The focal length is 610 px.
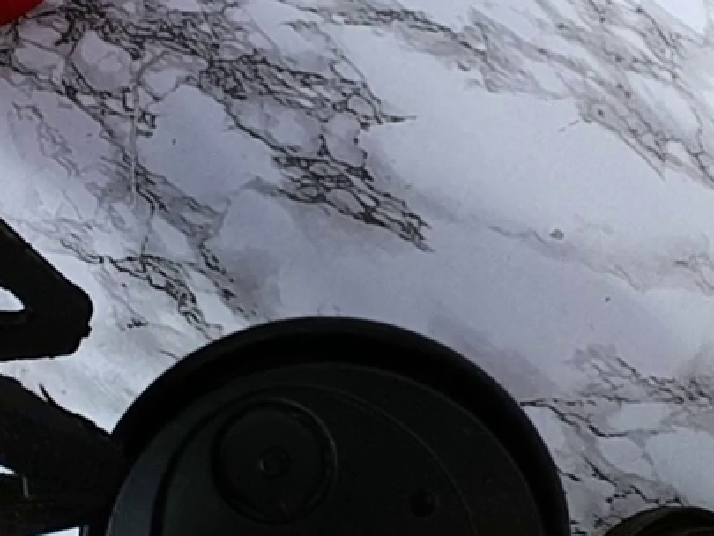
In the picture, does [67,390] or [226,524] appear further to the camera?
[67,390]

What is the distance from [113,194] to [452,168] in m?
0.138

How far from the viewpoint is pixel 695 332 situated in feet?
0.772

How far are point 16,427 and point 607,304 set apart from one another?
221 mm

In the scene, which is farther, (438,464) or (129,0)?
(129,0)

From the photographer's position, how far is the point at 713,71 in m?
0.278

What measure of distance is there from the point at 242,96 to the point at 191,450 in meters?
0.186

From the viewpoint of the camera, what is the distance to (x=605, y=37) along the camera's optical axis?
275 millimetres

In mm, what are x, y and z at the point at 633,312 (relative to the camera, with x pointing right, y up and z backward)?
(115, -18, -235)

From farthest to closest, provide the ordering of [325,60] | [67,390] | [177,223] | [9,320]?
[325,60] → [177,223] → [67,390] → [9,320]

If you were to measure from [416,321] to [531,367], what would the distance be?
48 mm

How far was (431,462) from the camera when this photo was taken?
94mm

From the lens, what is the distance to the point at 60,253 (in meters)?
0.222

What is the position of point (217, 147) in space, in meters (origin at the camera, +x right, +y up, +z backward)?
(-0.056, 0.049, -0.240)

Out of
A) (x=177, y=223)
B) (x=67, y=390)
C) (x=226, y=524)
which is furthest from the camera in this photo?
(x=177, y=223)

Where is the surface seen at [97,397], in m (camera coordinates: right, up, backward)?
(-0.096, -0.048, -0.208)

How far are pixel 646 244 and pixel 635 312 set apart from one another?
0.032 metres

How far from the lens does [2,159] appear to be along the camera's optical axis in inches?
9.11

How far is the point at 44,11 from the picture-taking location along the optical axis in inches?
10.04

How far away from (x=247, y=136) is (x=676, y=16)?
24.1 cm

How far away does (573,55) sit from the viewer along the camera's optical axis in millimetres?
269

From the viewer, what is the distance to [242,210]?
23.3cm

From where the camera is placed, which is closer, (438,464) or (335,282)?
(438,464)
